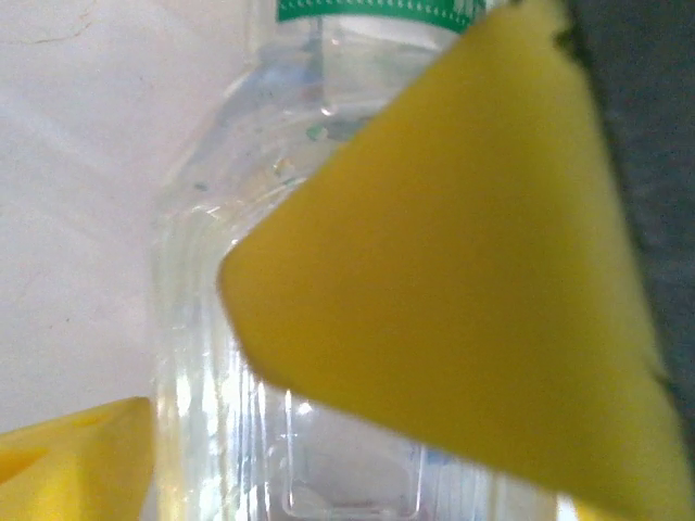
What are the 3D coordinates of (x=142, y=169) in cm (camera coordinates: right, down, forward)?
(-15.3, -6.7, 31.6)

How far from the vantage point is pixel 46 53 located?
0.343 m

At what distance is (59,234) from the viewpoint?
0.265 meters

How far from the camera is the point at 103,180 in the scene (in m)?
0.298

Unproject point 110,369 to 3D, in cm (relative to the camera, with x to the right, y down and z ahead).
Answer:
(-13.1, 6.0, 23.3)

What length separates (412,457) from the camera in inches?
10.66

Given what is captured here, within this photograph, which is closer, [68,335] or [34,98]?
[68,335]

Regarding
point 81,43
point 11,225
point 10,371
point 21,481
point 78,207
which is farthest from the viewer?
point 81,43

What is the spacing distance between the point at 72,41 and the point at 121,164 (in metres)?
0.145

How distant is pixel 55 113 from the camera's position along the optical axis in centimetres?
31.4

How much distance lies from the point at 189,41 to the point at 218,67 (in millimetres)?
43

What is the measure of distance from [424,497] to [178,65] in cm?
41.1

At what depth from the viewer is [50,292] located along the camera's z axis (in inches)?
9.59

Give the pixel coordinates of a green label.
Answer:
(375, 9)

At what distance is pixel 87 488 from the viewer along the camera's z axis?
0.072 metres

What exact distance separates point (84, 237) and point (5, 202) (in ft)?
0.164

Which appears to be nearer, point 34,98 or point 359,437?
point 359,437

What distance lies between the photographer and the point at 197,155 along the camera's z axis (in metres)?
0.345
